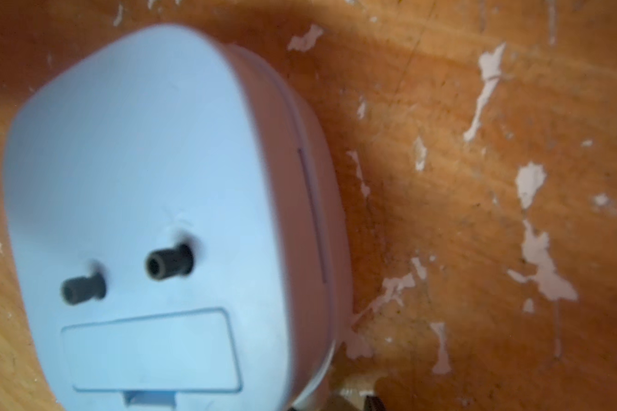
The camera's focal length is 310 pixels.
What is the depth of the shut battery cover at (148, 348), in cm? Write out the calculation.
Real size ≈ 1.8 cm
Edge pixels: (145, 318), (154, 390)
Size in the image = √((154 - 145)² + (390 - 318)²) = 73 px
Depth = focal length × real size / size in the image = 310 × 1.8 / 73 = 7.6 cm
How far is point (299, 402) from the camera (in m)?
0.088
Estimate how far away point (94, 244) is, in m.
0.079
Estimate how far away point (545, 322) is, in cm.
7.8
